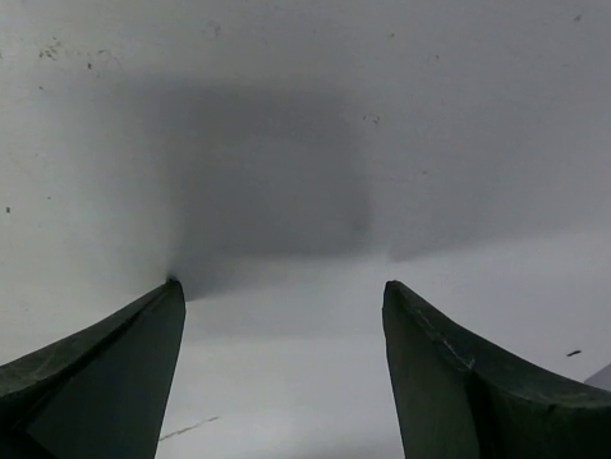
What is the distance between the camera and the spot at pixel (205, 262)? Reply in plain English. -> It's roughly 14.3 centimetres from the lens.
Which has the larger distance to the camera, the spot at pixel (114, 229) or the spot at pixel (525, 226)? Reply in plain English. -> That would be the spot at pixel (525, 226).
Work out whether the spot at pixel (393, 140) or the spot at pixel (32, 347) is the more distant one. Reply in plain English. -> The spot at pixel (32, 347), it's more distant.
which is deeper the spot at pixel (524, 232) or the spot at pixel (372, 215)
Reply in plain English. -> Probably the spot at pixel (524, 232).
